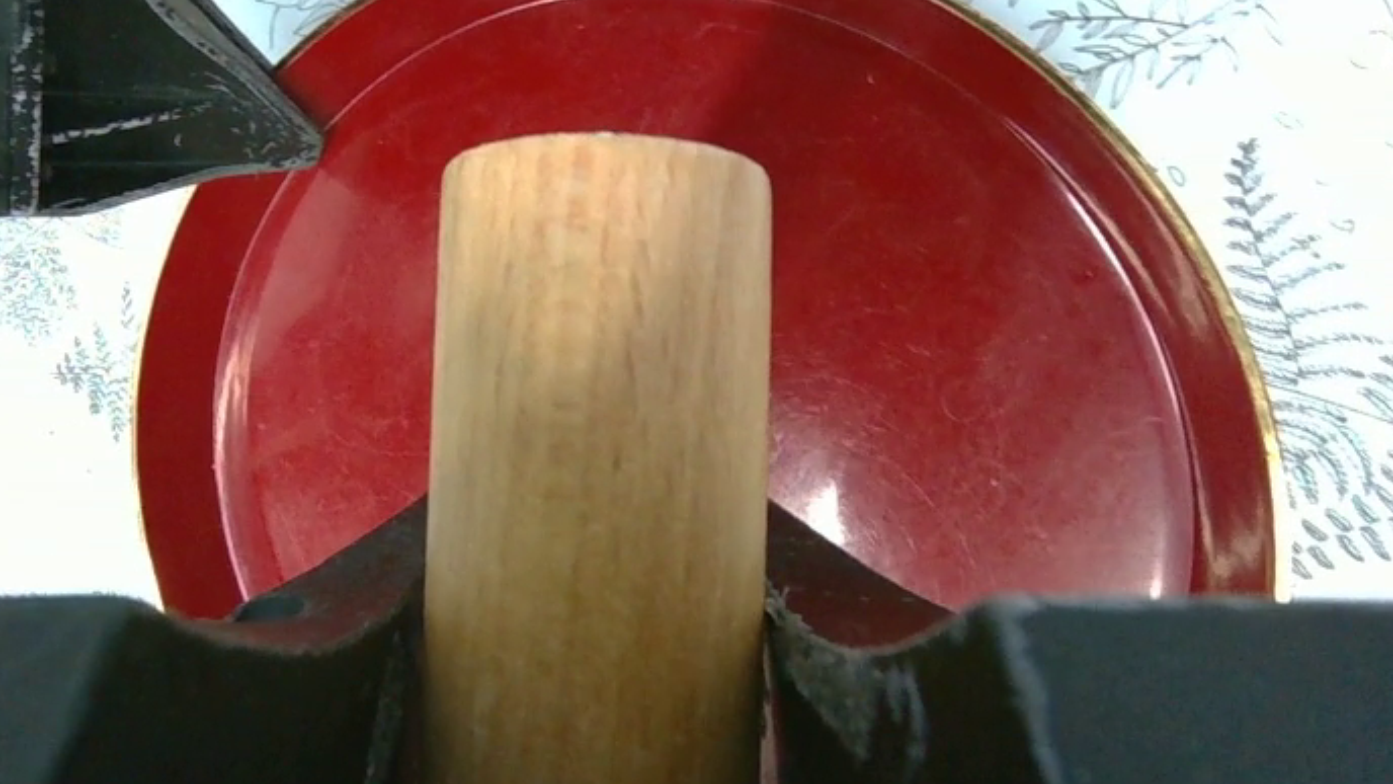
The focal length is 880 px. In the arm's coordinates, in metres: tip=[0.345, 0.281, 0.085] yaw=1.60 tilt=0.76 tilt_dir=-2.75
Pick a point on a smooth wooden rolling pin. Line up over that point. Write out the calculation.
Smooth wooden rolling pin: pixel (600, 400)
Going straight down, the gripper lands at: (709, 351)
Offset right in the picture ≈ 0.024 m (measured in the arm's xy plane; from this camera angle, the point appears left of the landing spot)
Offset up in the picture ≈ 0.025 m (measured in the arm's xy plane; from this camera angle, the point appears below the landing spot)
Picture right, in the arm's axes = (cos(yaw), sin(yaw)) = (cos(1.60), sin(1.60)) = (-0.029, 1.000)
Picture up, in the arm's axes = (-sin(yaw), cos(yaw)) = (-1.000, -0.029)
Move = offset right × picture right + offset up × picture up = 0.024 × (-0.029, 1.000) + 0.025 × (-1.000, -0.029) = (-0.026, 0.023) m
Target = tip + move = (0.345, 0.281) + (-0.026, 0.023) = (0.319, 0.304) m
Distance to move = √((-0.026)² + 0.023²) = 0.035 m
Lined up to begin with (within 0.02 m)? 0.035 ≥ 0.02, so no
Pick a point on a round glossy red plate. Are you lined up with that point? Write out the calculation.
Round glossy red plate: pixel (1023, 420)
Going straight down, the gripper lands at: (709, 351)
Offset right in the picture ≈ 0.078 m
Offset up in the picture ≈ -0.012 m
Picture right, in the arm's axes = (cos(yaw), sin(yaw)) = (cos(1.60), sin(1.60)) = (-0.029, 1.000)
Picture up, in the arm's axes = (-sin(yaw), cos(yaw)) = (-1.000, -0.029)
Move = offset right × picture right + offset up × picture up = 0.078 × (-0.029, 1.000) + (-0.012) × (-1.000, -0.029) = (0.010, 0.078) m
Target = tip + move = (0.345, 0.281) + (0.010, 0.078) = (0.355, 0.359) m
Distance to move = √(0.010² + 0.078²) = 0.079 m
Lined up (within 0.02 m)? 0.079 ≥ 0.02, so no
